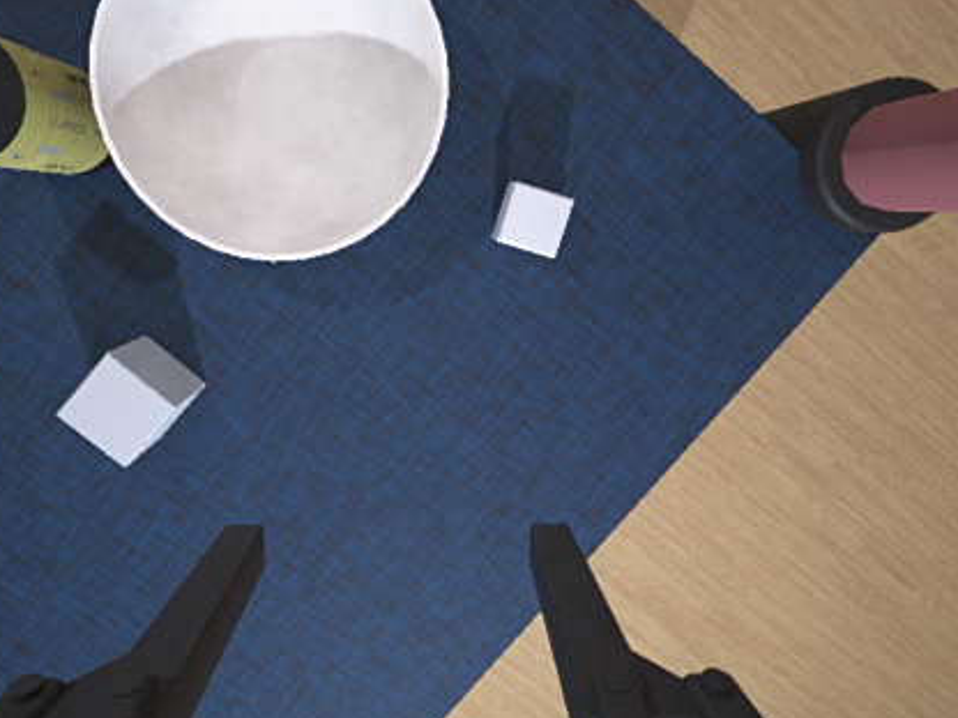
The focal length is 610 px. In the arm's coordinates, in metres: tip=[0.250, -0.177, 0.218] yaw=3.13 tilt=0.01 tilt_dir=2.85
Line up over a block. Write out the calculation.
Block: pixel (533, 219)
Going straight down, the gripper lands at: (418, 333)
Error right in the picture ≈ 0.066 m
Error up in the picture ≈ 0.072 m
Picture right, in the arm's axes = (cos(yaw), sin(yaw)) = (cos(3.13), sin(3.13)) = (-1.000, 0.012)
Picture up, in the arm's axes = (-sin(yaw), cos(yaw)) = (-0.012, -1.000)
Move = error right × picture right + error up × picture up = 0.066 × (-1.000, 0.012) + 0.072 × (-0.012, -1.000) = (-0.067, -0.071) m
New position = tip + move = (0.250, -0.177) + (-0.067, -0.071) = (0.183, -0.248) m
Distance to move = √((-0.067)² + (-0.071)²) = 0.098 m
Lined up before the move (within 0.02 m)? 0.098 ≥ 0.02, so no
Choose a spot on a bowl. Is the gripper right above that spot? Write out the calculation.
Bowl: pixel (268, 74)
Going straight down, the gripper lands at: (418, 333)
Error right in the picture ≈ -0.086 m
Error up in the picture ≈ 0.156 m
Picture right, in the arm's axes = (cos(yaw), sin(yaw)) = (cos(3.13), sin(3.13)) = (-1.000, 0.012)
Picture up, in the arm's axes = (-sin(yaw), cos(yaw)) = (-0.012, -1.000)
Move = error right × picture right + error up × picture up = -0.086 × (-1.000, 0.012) + 0.156 × (-0.012, -1.000) = (0.084, -0.157) m
New position = tip + move = (0.250, -0.177) + (0.084, -0.157) = (0.334, -0.334) m
Distance to move = √(0.084² + (-0.157)²) = 0.178 m
Lined up (within 0.02 m)? 0.178 ≥ 0.02, so no
